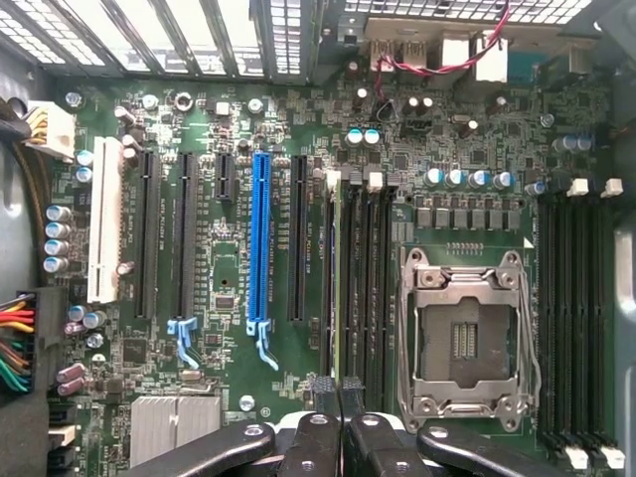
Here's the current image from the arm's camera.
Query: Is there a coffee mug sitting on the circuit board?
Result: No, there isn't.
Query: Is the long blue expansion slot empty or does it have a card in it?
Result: The long blue slot is empty.
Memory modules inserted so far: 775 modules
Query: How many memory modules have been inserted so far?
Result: So far, 775 modules have been inserted.
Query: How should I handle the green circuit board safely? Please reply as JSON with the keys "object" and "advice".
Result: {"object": "green circuit board", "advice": "Make sure the power is off, ground yourself against static, hold it by the edges and avoid touching the contacts or socket pins."}
Query: What's the depth of the surface at x=345, y=369 in this frame? I need it in inches. Return JSON.
Result: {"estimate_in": 8.5}
Query: What's the spatial distance between the surface at x=345, y=369 and the surface at x=490, y=90? I need it in inches. Return JSON.
Result: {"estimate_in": 6.8}
Query: Distance of the surface at x=175, y=412 relative to the motherboard located at x=225, y=259? I need it in inches. Return JSON.
Result: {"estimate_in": 3.3}
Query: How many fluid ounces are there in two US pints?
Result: There are 32 US fluid ounces in two US pints.
Query: Depth estimate for the motherboard located at x=225, y=259, please. I need it in inches. Return JSON.
Result: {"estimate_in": 8.6}
